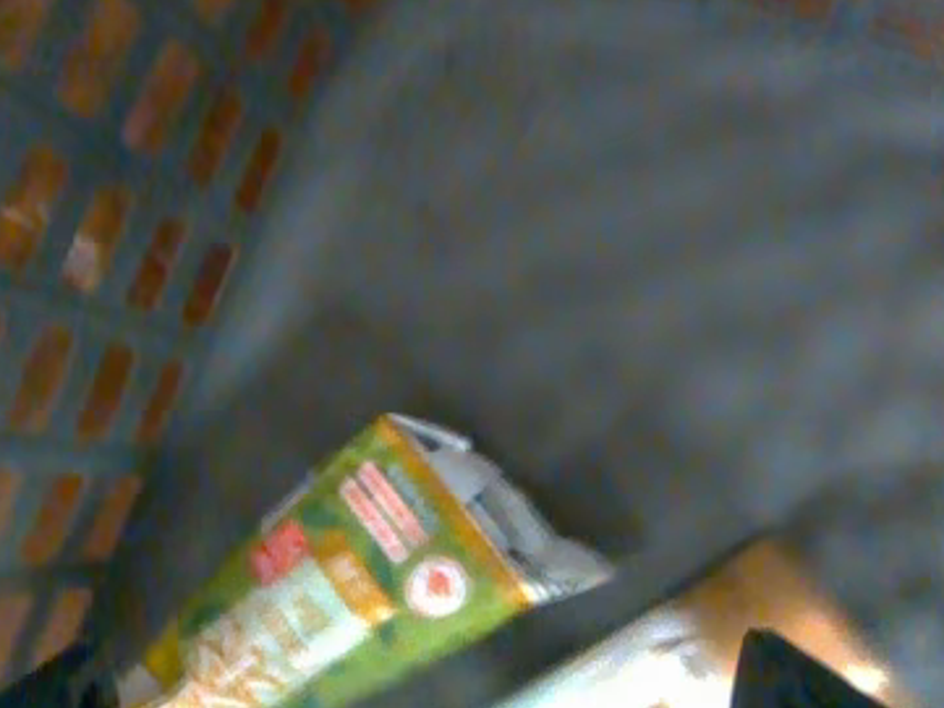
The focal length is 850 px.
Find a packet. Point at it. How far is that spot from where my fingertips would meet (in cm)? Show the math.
Where the fingertips would meet: at (424, 681), depth ≈ 9.5 cm
Packet: at (404, 552), depth ≈ 20.0 cm
Forward = object depth - fingertip depth = 20.0 - 9.5 = 10.5 cm
Right of the fingertips ≈ -0.6 cm
Down from the fingertips ≈ 0.7 cm
Total distance = sqrt(forward^2 + right^2 + down^2) = sqrt(10.5^2 + (-0.6)^2 + 0.7^2) = 10.5 cm
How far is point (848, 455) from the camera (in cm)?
21.6
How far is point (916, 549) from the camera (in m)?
0.210
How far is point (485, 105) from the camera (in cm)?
24.8
